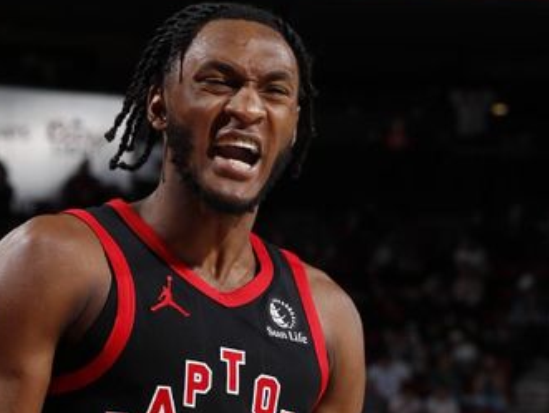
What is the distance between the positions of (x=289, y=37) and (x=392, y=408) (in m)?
17.4

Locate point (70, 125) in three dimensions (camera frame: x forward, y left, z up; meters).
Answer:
(27.65, 2.67, 1.07)

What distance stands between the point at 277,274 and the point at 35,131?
23976mm

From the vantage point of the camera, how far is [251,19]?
11.9ft

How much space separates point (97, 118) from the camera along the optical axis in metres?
28.0

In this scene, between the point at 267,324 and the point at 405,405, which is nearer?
the point at 267,324

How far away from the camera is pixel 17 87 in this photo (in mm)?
27515

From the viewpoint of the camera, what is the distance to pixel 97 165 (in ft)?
90.2

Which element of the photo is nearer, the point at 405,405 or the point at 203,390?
the point at 203,390

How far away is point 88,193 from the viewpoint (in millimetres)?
25689

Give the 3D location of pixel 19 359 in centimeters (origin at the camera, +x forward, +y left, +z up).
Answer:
(339, 41, -25)

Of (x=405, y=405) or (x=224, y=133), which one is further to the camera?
(x=405, y=405)

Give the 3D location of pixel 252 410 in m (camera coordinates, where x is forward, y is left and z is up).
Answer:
(3.51, 0.04, -0.34)

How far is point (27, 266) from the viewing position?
3395 mm

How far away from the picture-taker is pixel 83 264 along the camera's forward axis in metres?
3.44

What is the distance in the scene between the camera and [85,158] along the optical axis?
88.4 ft

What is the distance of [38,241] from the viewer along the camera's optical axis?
11.2 ft

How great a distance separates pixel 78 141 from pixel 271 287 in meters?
24.0

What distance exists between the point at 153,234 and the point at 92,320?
22cm

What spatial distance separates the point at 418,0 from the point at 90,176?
4.95 meters

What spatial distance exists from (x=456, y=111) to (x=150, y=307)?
84.1 feet
